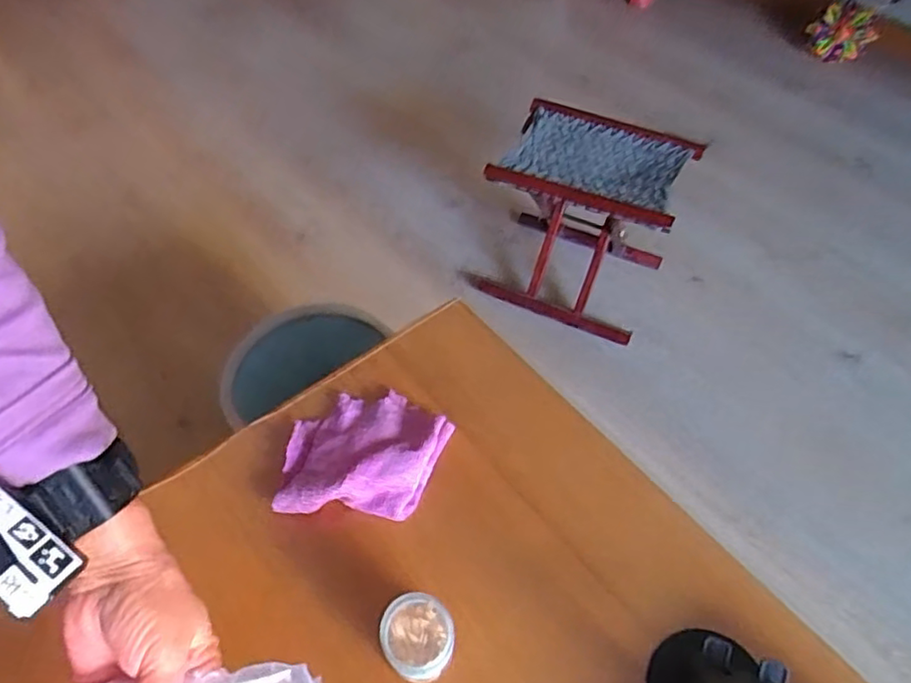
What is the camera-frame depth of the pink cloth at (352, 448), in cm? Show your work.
Edges: (286, 445), (447, 444)
Real size across the view: about 14.6 cm
Apparent size = sqrt((447 - 286)^2 + (445 - 444)^2) = 161 px
Focal length: about 640 px
Depth = focal length * real size / apparent size = 640 * 14.6 / 161 = 58.0 cm
